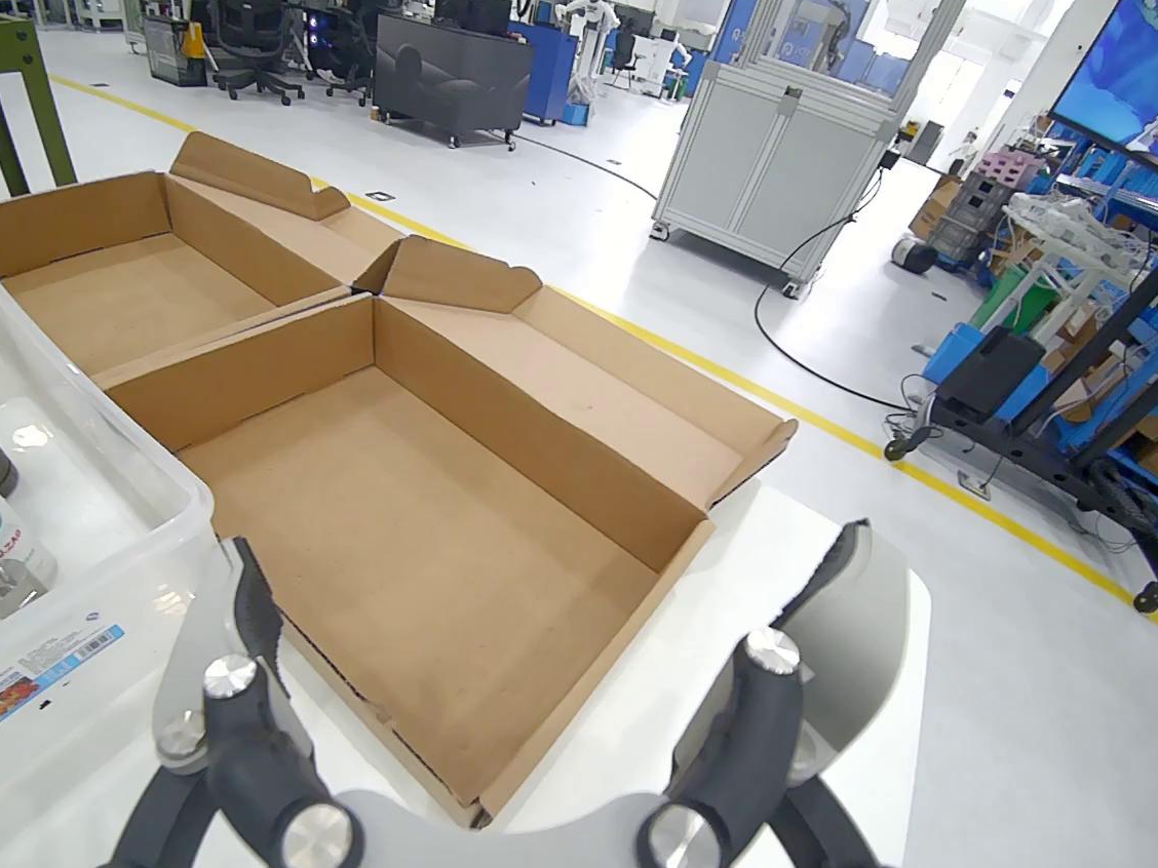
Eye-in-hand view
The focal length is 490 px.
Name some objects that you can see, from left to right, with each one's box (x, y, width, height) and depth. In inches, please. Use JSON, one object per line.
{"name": "brown cardboard box", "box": [109, 238, 687, 587], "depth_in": 14.7}
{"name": "black office chair", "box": [325, 8, 51, 99], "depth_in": 143.0}
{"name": "blue cabinet", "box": [509, 22, 69, 101], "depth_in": 148.0}
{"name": "black office chair", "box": [611, 26, 25, 63], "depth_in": 202.1}
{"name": "brown cardboard box", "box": [910, 174, 52, 66], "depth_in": 159.7}
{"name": "green bin", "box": [969, 267, 91, 66], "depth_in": 80.8}

